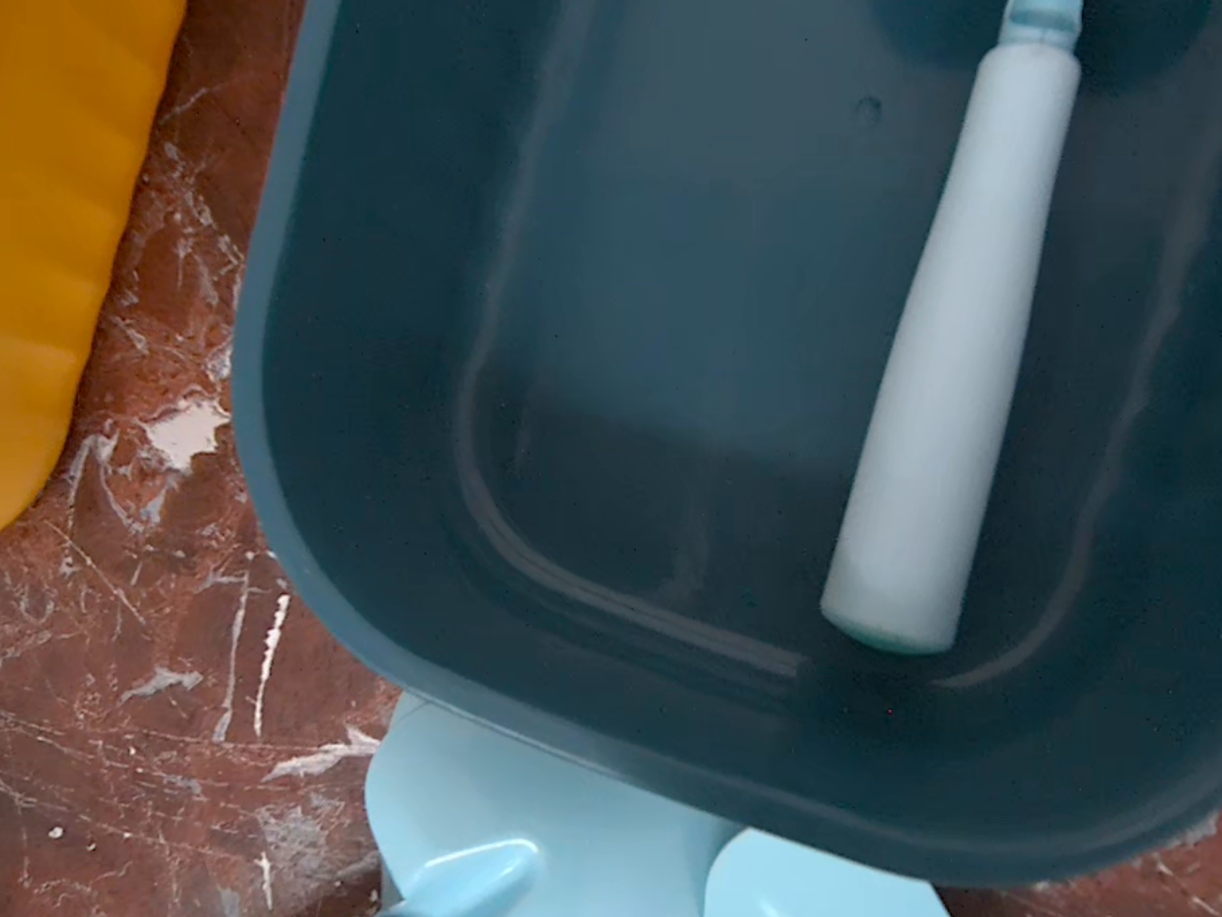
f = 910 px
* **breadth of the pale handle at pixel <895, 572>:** 2.2 cm
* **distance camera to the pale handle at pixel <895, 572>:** 16.8 cm
